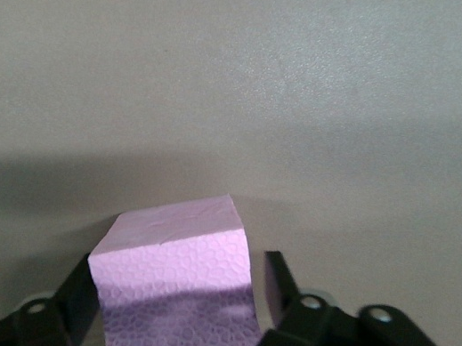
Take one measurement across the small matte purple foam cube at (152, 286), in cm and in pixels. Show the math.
Actual size ≈ 5.6 cm
Edge pixels: (99, 295), (249, 270)
Size in the image = √((249 - 99)² + (295 - 270)²) = 152 px
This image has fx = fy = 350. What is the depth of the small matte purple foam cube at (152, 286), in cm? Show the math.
Depth = focal length × actual size / size in the image = 350 × 5.6 / 152 = 12.9 cm
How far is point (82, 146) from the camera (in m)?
0.186
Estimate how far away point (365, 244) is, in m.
0.196
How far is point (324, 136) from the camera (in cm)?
19.2
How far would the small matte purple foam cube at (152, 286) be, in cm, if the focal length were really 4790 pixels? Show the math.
Depth = focal length × actual size / size in the image = 4790 × 5.6 / 152 = 176.5 cm
